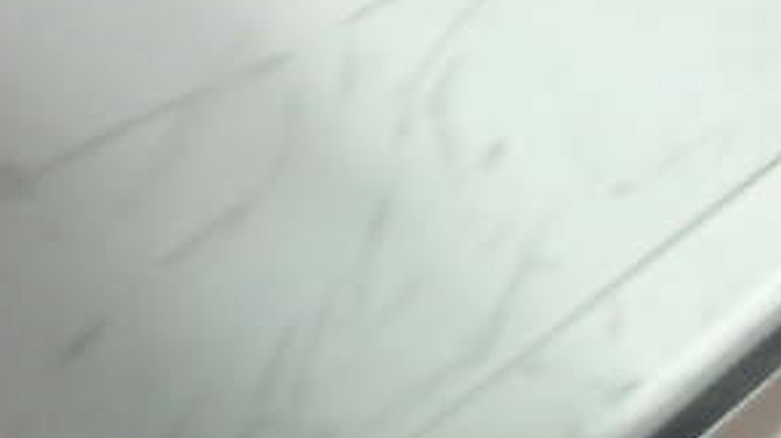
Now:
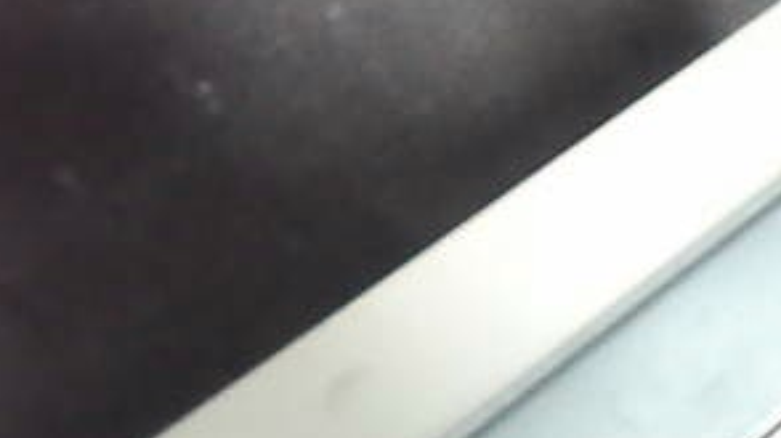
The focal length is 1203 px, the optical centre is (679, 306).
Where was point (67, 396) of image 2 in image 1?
out of view
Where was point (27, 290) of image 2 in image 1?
out of view
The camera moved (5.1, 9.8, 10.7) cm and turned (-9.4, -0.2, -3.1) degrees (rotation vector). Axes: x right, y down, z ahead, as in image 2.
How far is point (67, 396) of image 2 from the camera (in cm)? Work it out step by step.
Match in image 1: out of view, so can't triangulate
Estimated depth ≈ 16.7 cm
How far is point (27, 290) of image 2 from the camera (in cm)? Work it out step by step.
Match in image 1: out of view, so can't triangulate
Estimated depth ≈ 17.4 cm
